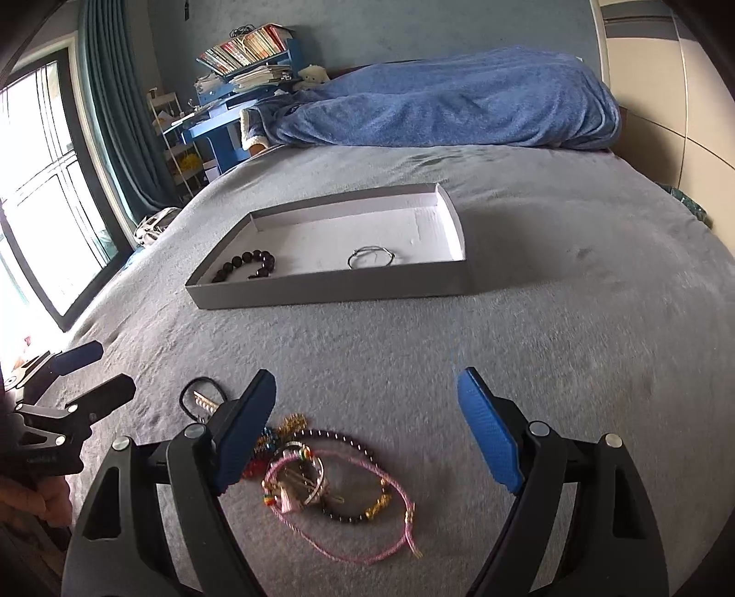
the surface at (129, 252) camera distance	62.0in
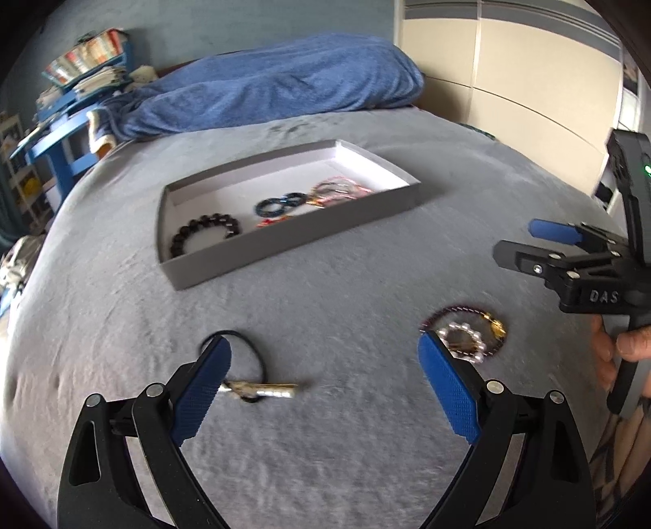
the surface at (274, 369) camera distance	6.1in
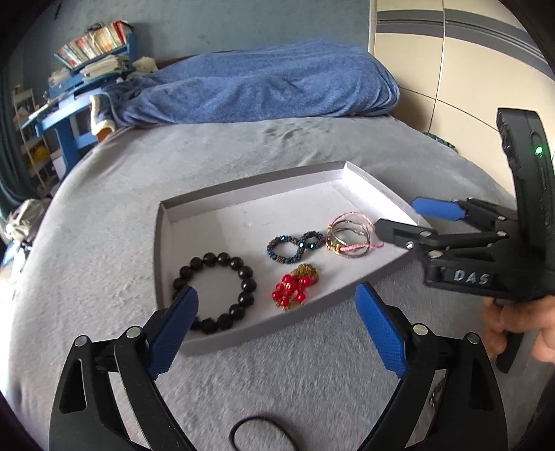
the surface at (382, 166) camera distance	16.4in
